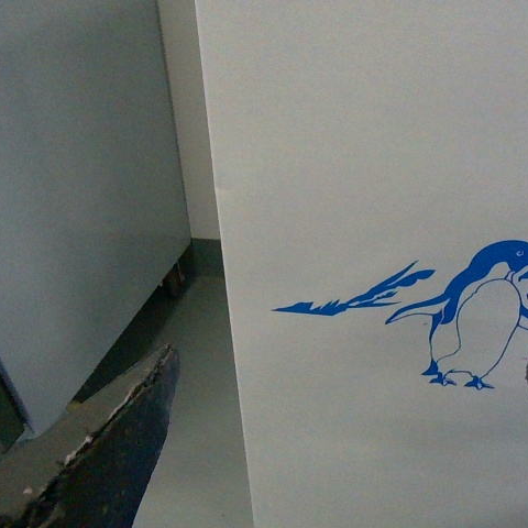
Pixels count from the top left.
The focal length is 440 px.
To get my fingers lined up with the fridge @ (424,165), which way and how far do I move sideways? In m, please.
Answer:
0.056 to the right
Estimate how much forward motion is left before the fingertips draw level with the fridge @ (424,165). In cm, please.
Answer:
17.5
